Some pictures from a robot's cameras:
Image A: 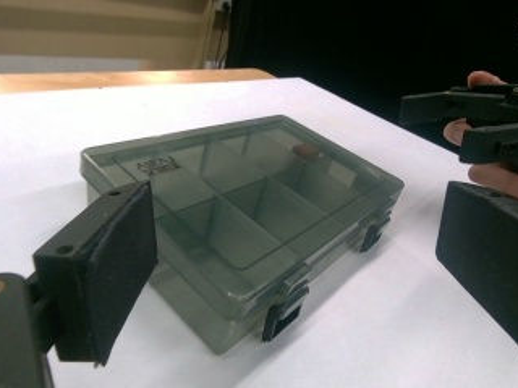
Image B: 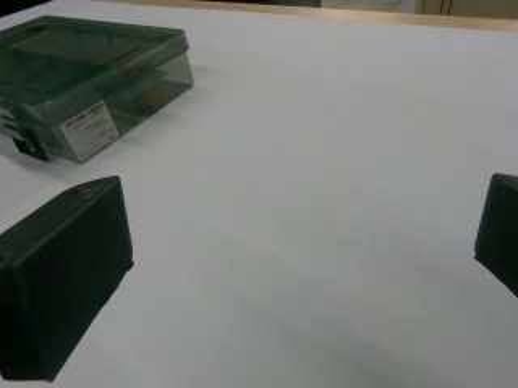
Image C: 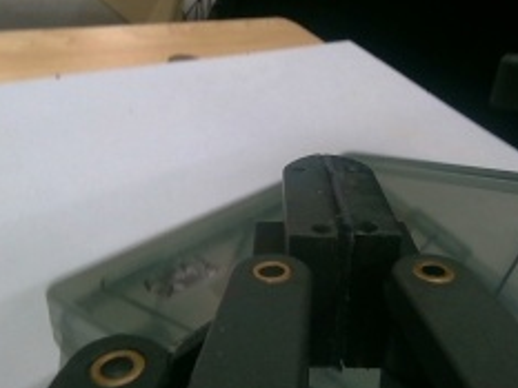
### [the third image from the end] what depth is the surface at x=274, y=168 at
About 10.1 inches.

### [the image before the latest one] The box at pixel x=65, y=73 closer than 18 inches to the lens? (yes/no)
Yes.

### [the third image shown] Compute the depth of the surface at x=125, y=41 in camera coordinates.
About 17.9 inches.

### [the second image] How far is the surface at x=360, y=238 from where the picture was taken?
About 6.4 inches.

